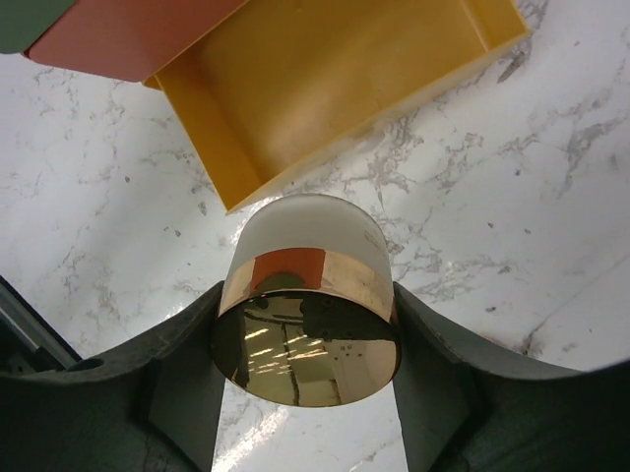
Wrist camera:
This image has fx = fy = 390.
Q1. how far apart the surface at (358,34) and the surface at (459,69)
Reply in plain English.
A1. I'd say 92 mm.

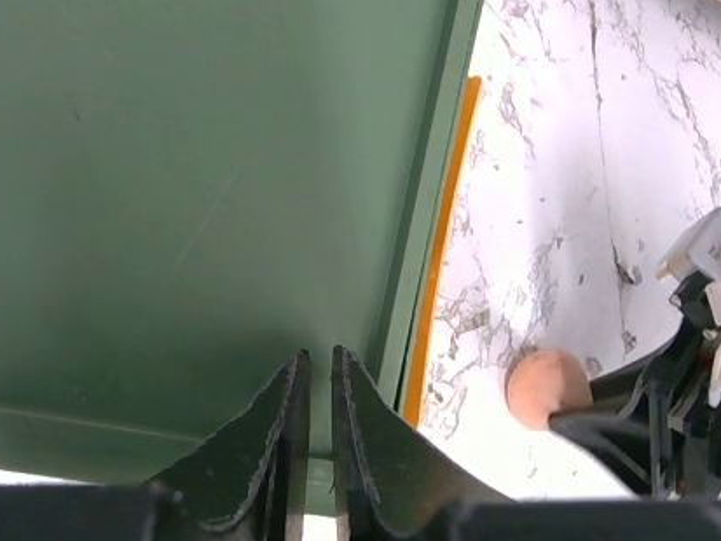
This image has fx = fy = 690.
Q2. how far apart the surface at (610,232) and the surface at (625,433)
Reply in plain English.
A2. I'd say 153 mm.

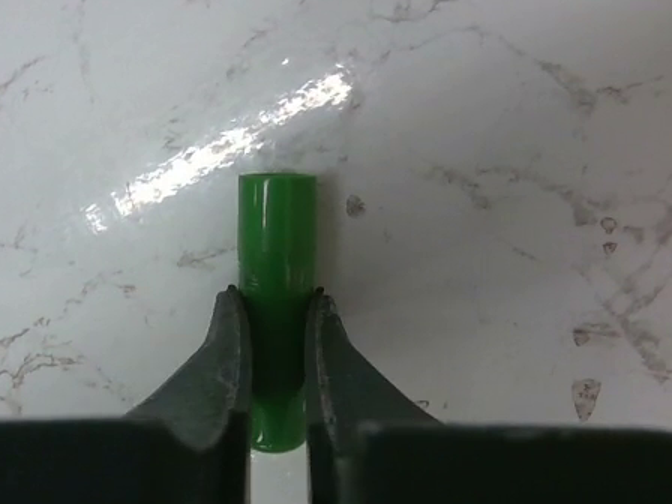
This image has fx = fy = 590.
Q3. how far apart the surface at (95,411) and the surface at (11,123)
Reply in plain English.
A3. I'd say 85 mm.

